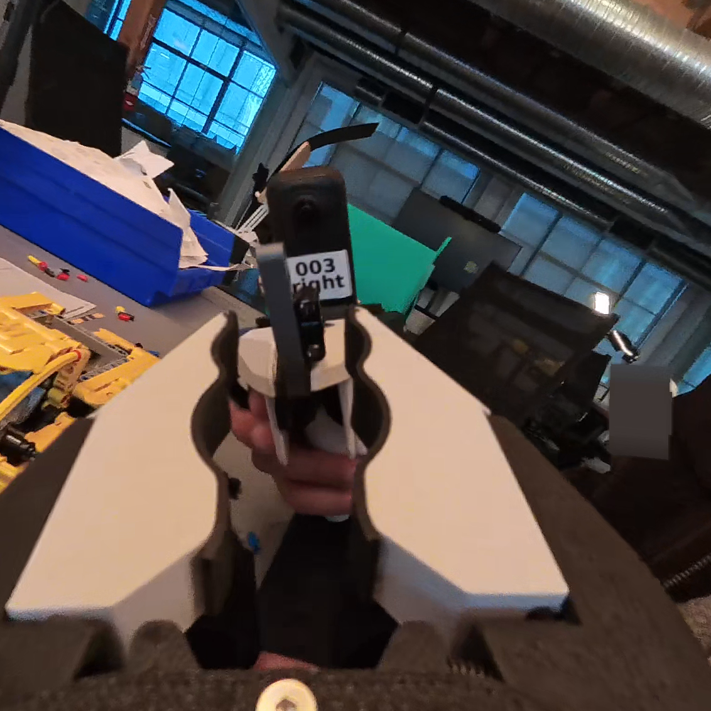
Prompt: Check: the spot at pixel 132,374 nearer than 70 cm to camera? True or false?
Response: true

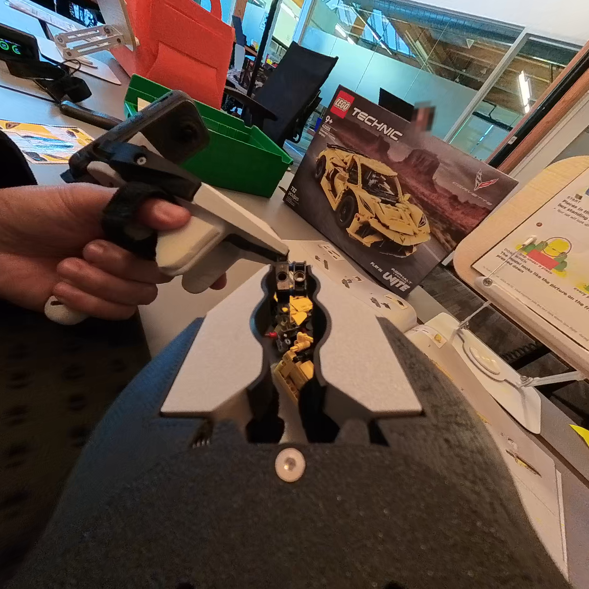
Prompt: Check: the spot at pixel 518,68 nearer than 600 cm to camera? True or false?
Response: true

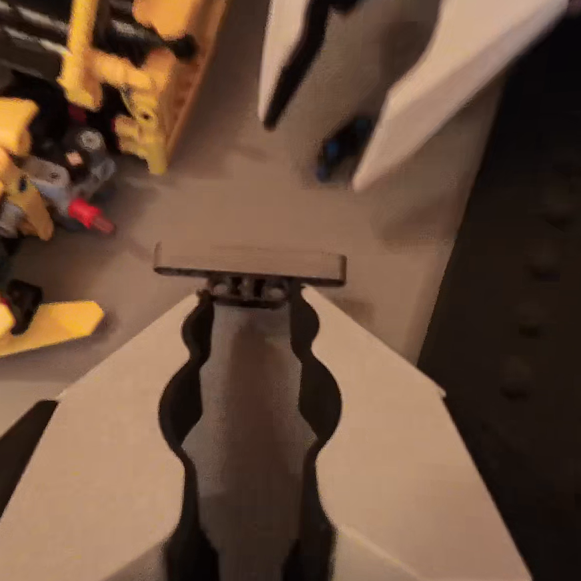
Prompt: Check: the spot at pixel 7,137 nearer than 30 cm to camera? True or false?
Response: true

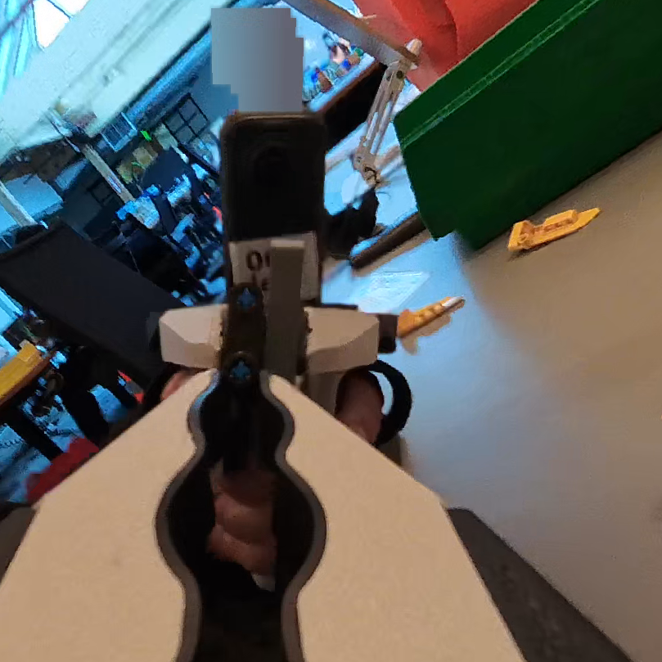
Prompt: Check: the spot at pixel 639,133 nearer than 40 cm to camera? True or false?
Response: false

